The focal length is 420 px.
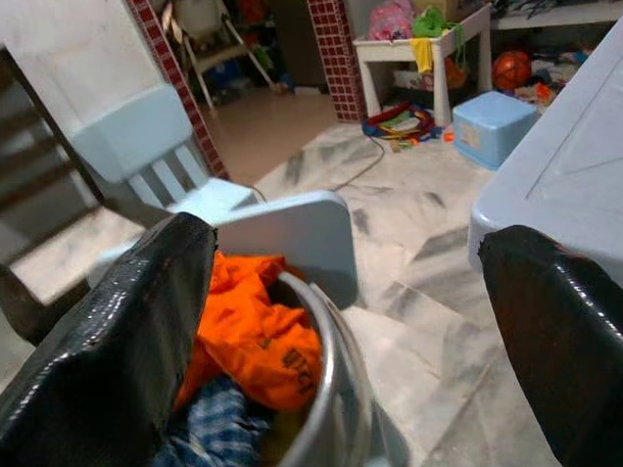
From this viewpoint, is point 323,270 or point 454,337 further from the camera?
point 454,337

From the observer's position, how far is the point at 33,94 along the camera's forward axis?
43.64 inches

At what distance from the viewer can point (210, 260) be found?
4.05 inches

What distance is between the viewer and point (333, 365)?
0.396 m

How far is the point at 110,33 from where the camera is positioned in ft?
4.071

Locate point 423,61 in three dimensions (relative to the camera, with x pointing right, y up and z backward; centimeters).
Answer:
(47.4, 72.7, -173.1)

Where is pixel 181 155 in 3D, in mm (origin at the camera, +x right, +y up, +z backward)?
(-447, 266, -1421)

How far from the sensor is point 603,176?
25.2cm

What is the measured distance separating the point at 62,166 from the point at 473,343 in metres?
1.217

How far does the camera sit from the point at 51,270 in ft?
3.319

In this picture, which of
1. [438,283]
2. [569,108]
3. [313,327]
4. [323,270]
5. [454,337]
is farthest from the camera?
[438,283]

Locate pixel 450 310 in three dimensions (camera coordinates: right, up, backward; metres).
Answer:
(0.377, -0.207, -1.112)

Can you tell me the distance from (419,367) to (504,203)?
0.851 m

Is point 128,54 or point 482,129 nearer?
point 128,54

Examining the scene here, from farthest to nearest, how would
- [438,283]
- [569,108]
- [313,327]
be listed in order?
[438,283] → [313,327] → [569,108]

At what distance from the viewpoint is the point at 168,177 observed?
139.9cm

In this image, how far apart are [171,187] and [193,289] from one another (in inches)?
55.27

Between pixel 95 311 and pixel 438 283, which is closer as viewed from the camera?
pixel 95 311

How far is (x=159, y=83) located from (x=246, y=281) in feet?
3.725

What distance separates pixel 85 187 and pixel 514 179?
4.263 ft

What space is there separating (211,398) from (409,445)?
0.700 m

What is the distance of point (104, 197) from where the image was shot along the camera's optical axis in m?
1.250

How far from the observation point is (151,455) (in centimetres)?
7.1
